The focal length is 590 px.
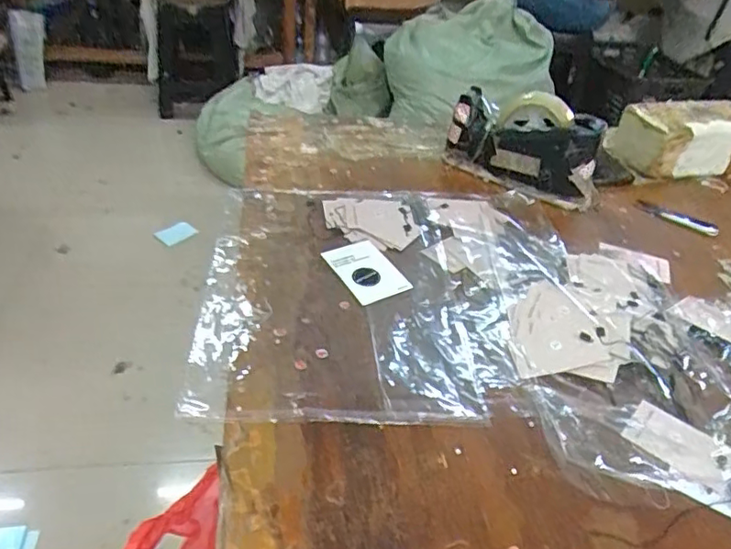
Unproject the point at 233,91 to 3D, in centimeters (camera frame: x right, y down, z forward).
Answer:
(-46.0, -63.6, 205.1)

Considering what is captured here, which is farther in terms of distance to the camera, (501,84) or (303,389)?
(501,84)

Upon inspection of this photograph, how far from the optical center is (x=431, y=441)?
0.46 m

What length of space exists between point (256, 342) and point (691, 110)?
70.8cm

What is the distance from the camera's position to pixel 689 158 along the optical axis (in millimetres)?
830

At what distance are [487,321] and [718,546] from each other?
0.25 meters

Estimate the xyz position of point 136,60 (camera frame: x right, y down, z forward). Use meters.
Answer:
(-0.954, -0.891, 2.454)

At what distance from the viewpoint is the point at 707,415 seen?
0.49 metres

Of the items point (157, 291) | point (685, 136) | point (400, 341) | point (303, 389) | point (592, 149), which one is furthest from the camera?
point (157, 291)

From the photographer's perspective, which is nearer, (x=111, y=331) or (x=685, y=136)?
(x=685, y=136)

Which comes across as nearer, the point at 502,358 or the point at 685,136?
the point at 502,358

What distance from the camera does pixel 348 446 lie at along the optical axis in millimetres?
450

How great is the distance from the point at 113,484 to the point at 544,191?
101.0cm

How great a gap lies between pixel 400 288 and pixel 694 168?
0.53m

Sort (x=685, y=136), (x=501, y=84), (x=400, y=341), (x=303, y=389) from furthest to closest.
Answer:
(x=501, y=84), (x=685, y=136), (x=400, y=341), (x=303, y=389)

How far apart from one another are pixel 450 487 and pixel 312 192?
16.45 inches

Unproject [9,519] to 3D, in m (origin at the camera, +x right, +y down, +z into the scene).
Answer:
(-0.669, 0.460, 1.114)

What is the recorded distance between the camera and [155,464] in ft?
4.06

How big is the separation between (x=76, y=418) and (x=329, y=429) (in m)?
1.22

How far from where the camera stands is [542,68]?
2.00 m

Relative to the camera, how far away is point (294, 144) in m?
0.85

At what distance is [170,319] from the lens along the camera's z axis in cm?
156.9

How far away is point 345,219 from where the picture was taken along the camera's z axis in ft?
2.25
